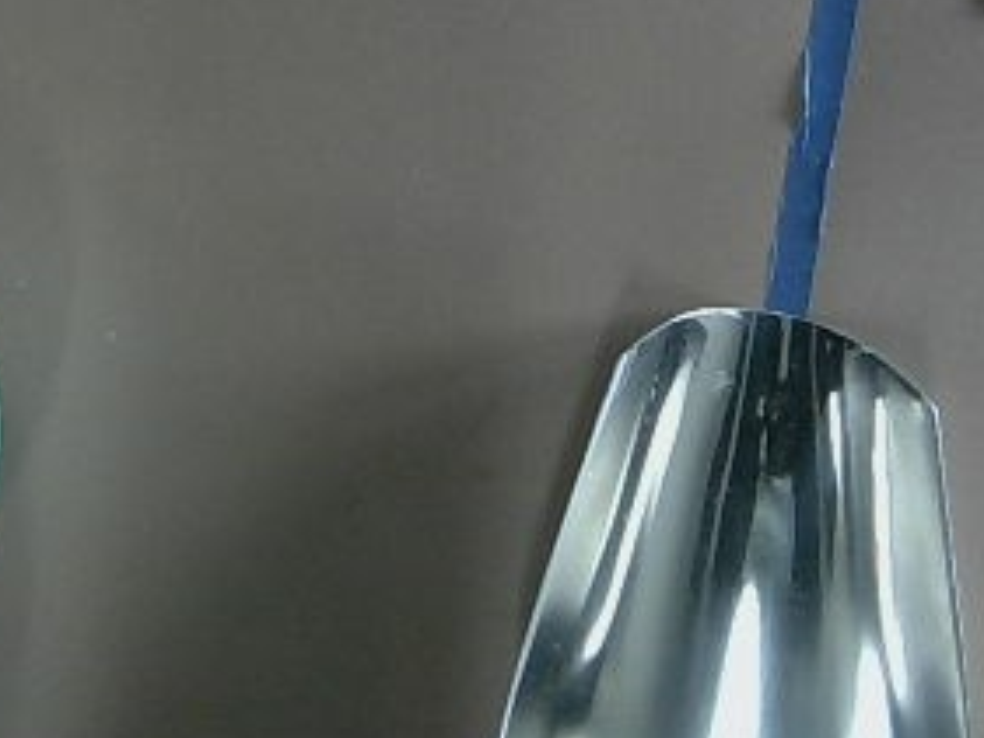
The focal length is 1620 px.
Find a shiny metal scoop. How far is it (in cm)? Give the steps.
Location: (737, 715)
Endpoints: (527, 645), (957, 645)
Span in pixels = 957 − 527 = 430 px
Physical span ≈ 9.3 cm
Distance = focal length × physical span ÷ span in pixels = 1620 × 9.3 ÷ 430 = 35.0 cm
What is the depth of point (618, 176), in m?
0.374
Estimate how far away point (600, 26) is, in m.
0.376
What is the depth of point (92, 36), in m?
0.389
